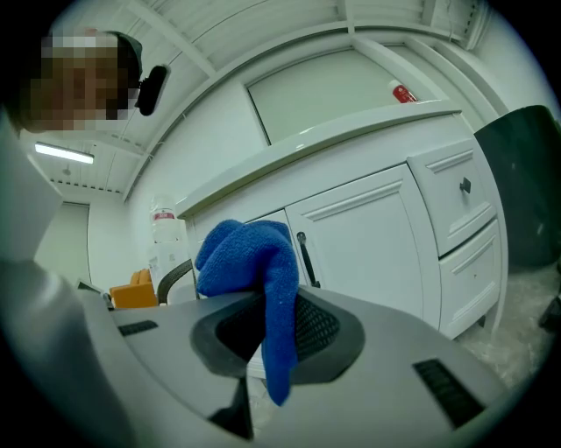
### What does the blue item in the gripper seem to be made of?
Soft, fuzzy fabric

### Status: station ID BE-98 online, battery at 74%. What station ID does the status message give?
BE-98

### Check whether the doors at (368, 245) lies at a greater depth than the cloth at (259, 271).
Yep

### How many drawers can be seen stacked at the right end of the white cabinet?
Two drawers

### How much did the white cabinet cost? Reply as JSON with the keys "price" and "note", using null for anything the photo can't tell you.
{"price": null, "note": "The photo can't show what the cabinet cost."}

